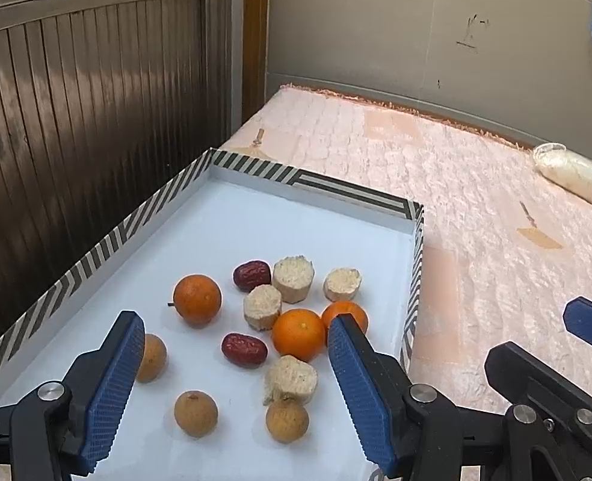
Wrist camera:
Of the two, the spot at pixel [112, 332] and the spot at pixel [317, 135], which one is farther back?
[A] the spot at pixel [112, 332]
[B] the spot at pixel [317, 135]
B
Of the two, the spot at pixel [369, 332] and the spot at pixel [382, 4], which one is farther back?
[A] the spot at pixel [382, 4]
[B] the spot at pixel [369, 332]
A
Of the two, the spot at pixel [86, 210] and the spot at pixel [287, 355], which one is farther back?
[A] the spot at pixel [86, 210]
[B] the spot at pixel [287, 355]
A
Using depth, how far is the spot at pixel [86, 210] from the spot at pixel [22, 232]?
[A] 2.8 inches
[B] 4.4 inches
B
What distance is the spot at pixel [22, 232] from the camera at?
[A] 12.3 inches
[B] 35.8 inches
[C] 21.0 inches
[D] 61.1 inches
A
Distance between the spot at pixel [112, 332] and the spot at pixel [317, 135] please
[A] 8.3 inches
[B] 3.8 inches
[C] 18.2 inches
C
